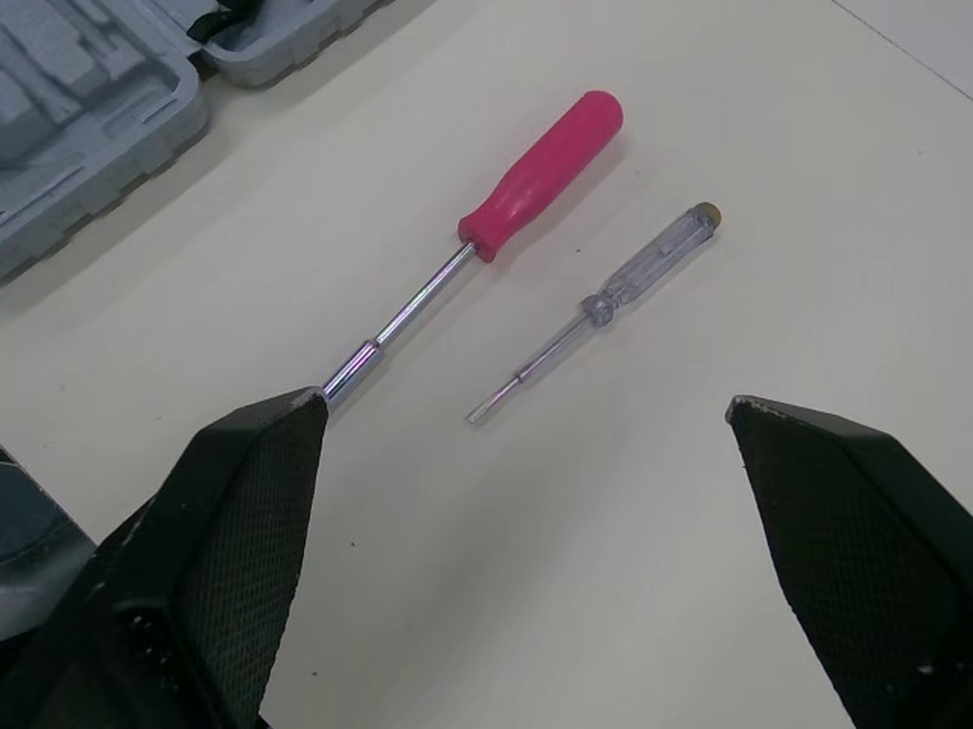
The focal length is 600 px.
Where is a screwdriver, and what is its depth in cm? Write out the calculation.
Pixel: (694, 228)
Endpoints: (468, 420), (717, 209)
Apparent size = √((717 - 468)² + (420 - 209)²) = 326 px
Real size ≈ 13.3 cm
Depth = focal length × real size / apparent size = 600 × 13.3 / 326 = 24.5 cm
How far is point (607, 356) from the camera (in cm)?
23.2
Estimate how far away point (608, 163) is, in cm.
25.2
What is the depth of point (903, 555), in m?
0.061
